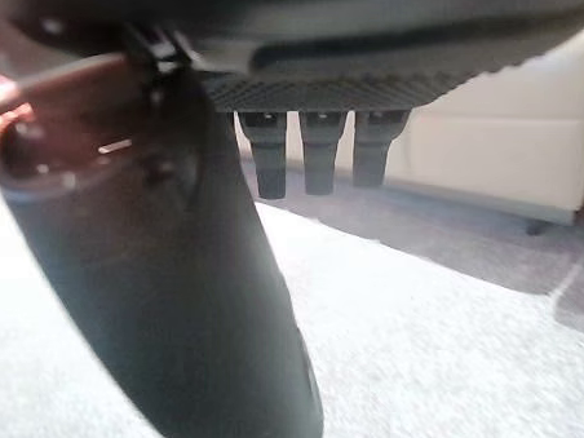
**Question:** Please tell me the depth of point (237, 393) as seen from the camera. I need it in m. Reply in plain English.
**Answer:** From the lens, point (237, 393) is about 0.079m away.

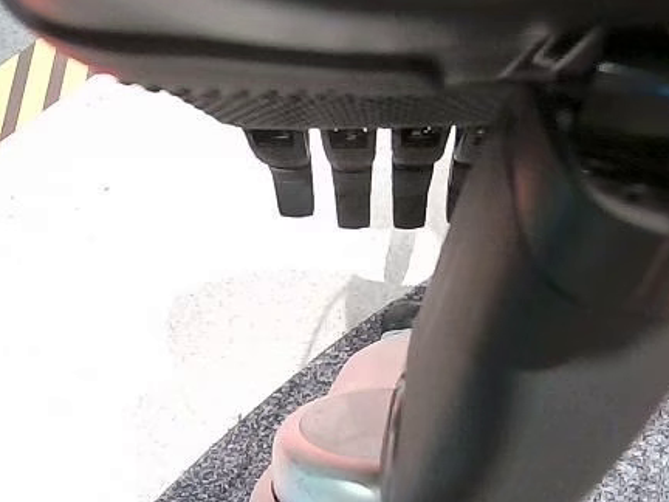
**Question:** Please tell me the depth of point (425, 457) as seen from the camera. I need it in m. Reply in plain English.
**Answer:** From the lens, point (425, 457) is about 0.084m away.

